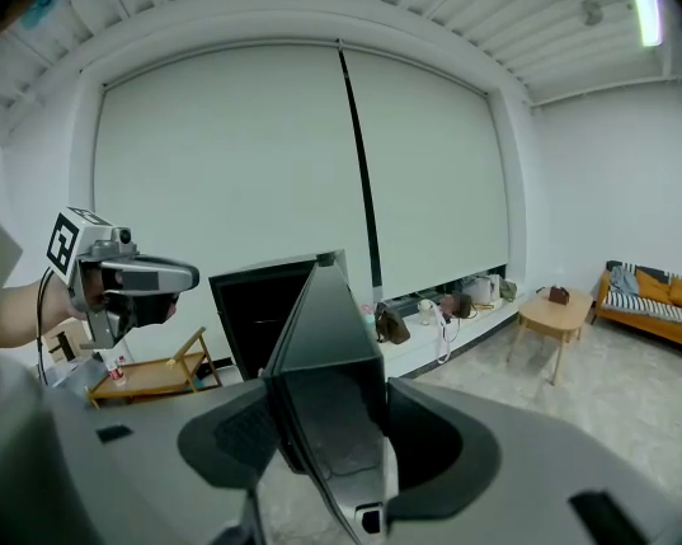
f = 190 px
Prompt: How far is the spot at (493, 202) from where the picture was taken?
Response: The spot at (493, 202) sits about 1.66 metres away.

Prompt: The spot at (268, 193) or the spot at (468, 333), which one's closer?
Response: The nearer one is the spot at (268, 193).

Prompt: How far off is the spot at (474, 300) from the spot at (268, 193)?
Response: approx 1.81 metres

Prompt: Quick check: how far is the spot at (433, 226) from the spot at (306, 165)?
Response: It comes to 1.02 metres.

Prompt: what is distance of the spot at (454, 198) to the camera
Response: Approximately 1.46 metres.

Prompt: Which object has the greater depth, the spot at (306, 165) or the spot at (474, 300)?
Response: I'd go with the spot at (474, 300).

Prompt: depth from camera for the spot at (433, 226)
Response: Approximately 1.41 metres.

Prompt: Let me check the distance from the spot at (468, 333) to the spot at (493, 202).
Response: Looks like 1.36 metres.

